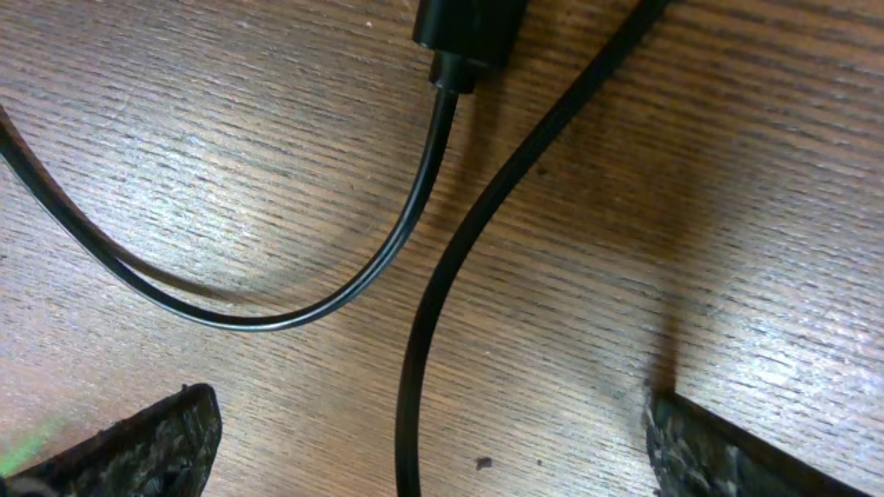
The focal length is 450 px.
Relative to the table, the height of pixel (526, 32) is 0.00 metres.
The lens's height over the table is 0.08 metres.
